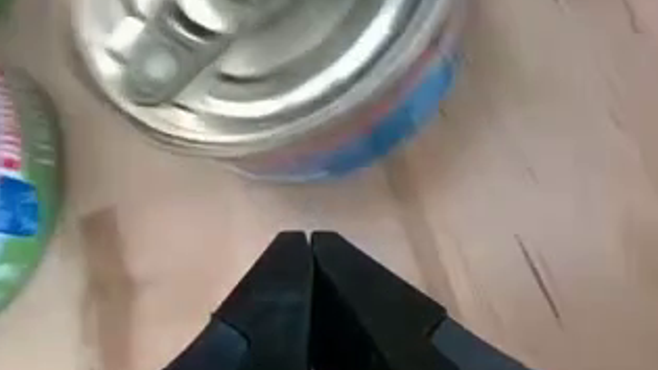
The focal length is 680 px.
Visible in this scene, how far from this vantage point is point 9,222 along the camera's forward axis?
161mm

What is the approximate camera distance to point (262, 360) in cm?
6.5

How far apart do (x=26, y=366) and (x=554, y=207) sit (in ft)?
0.454

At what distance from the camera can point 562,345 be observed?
0.469 feet

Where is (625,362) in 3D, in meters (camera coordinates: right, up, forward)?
(0.057, -0.034, 0.139)

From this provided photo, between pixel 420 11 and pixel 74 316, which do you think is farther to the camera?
pixel 74 316

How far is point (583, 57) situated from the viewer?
0.152 meters

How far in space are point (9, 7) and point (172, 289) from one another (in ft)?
0.358

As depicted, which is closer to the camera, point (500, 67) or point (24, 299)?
point (500, 67)

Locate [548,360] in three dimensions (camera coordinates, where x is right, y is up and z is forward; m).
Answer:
(0.043, -0.035, 0.143)

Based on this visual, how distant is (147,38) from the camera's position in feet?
0.416

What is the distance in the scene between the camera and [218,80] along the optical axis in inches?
4.95

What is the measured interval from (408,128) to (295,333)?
82 mm

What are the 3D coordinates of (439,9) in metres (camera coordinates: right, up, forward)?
(0.019, 0.031, 0.120)

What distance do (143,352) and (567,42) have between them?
12.4 cm

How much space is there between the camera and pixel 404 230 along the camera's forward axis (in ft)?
0.510

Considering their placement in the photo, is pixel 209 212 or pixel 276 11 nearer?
pixel 276 11

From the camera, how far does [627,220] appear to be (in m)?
0.144

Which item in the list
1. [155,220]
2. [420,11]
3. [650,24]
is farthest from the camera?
[155,220]

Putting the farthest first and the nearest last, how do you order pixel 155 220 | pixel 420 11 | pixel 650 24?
pixel 155 220 → pixel 650 24 → pixel 420 11

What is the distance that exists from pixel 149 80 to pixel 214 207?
51 mm

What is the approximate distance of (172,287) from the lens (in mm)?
168

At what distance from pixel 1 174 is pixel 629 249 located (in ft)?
0.463
